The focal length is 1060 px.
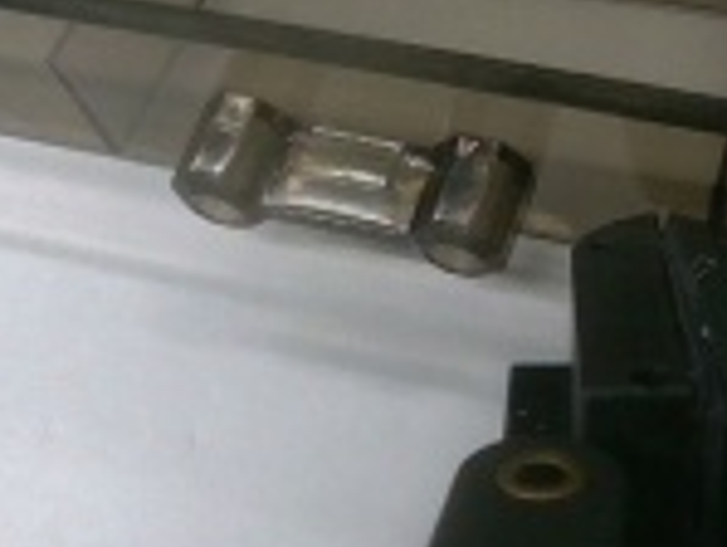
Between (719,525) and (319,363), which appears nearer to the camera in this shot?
(719,525)

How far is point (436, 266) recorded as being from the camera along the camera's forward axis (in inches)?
4.45

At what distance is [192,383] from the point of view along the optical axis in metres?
0.122

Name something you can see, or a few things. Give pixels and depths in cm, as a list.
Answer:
- small metal handle (353, 183): 9.8 cm

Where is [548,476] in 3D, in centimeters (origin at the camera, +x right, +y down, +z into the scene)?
(1.3, 1.4, 7.0)

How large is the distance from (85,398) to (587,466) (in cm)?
7.1

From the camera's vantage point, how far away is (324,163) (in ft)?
0.325

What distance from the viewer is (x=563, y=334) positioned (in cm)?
10.3

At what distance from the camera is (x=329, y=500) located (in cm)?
11.2

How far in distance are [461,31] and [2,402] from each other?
0.069 meters

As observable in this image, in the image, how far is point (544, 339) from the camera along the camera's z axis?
104mm

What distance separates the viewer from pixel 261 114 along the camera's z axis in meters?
0.099

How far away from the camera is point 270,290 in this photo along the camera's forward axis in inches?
4.93

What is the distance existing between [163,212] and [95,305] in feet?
0.044

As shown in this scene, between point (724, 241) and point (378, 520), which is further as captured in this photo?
point (378, 520)

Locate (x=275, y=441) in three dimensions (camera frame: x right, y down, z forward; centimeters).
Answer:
(-0.9, 1.8, 11.7)

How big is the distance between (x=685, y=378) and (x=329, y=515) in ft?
0.165

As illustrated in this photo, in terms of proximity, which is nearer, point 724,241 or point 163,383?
point 724,241
